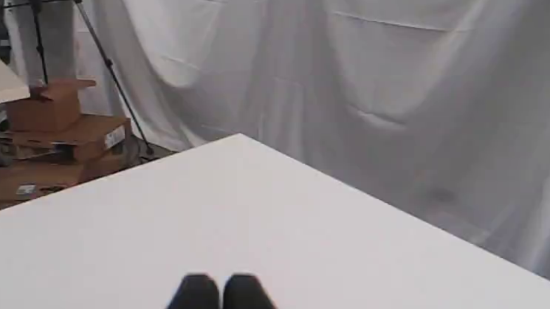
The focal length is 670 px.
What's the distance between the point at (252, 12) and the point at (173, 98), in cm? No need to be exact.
74 cm.
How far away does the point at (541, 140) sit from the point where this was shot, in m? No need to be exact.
1.48 m.
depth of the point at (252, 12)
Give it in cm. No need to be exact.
221 cm.
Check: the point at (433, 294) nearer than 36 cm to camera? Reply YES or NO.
NO.
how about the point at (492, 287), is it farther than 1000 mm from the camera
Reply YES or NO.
NO.
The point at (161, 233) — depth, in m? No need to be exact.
0.81 m.
